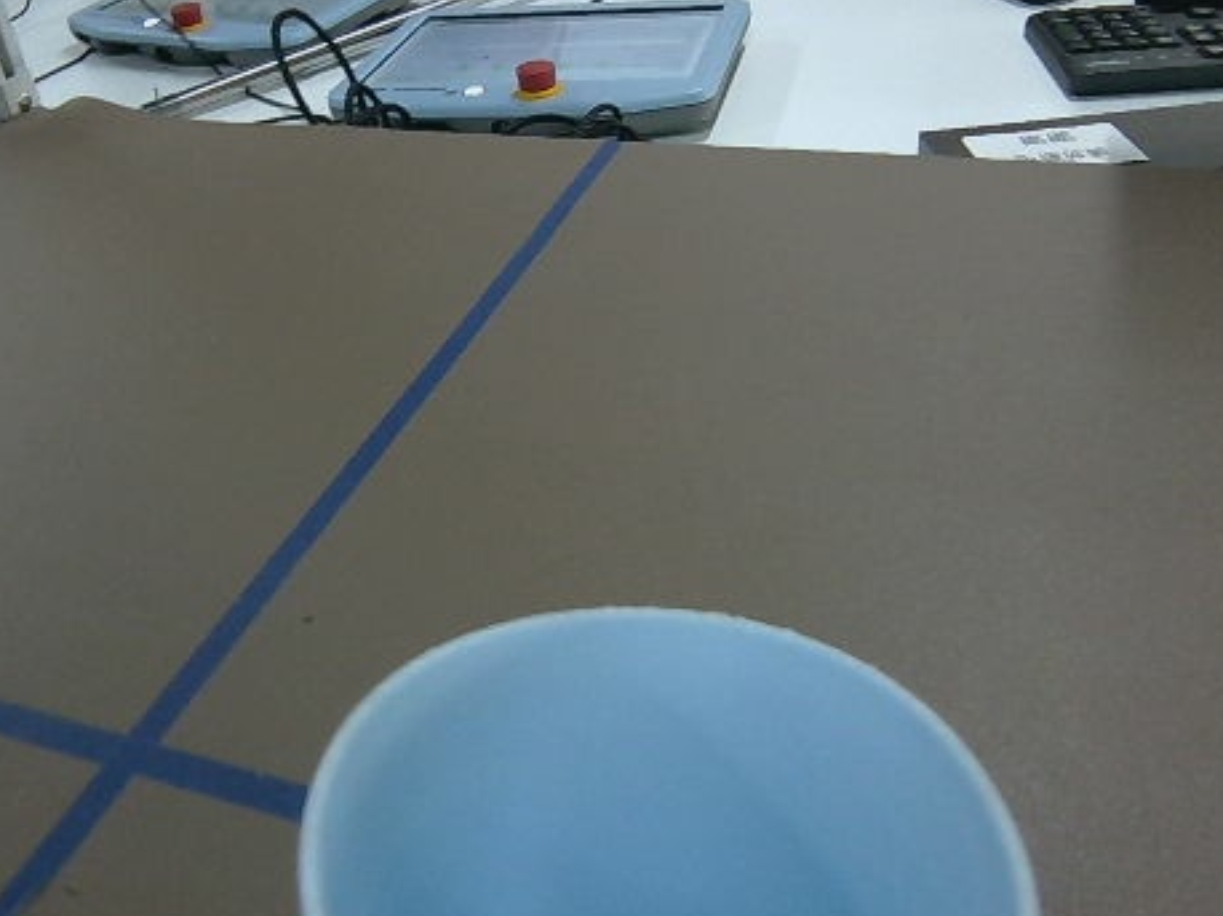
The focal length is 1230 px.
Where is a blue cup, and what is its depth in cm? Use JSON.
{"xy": [599, 799], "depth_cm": 16.3}
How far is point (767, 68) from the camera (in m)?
0.95
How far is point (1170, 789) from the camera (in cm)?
28.0
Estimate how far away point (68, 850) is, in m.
0.30
